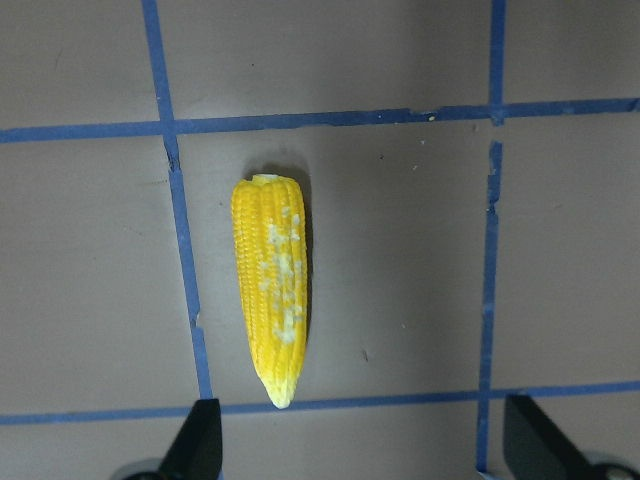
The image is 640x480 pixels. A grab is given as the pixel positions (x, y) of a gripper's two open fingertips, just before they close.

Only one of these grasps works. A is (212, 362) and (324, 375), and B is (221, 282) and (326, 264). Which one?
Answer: B

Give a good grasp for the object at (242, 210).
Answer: [[225, 290], [322, 288]]

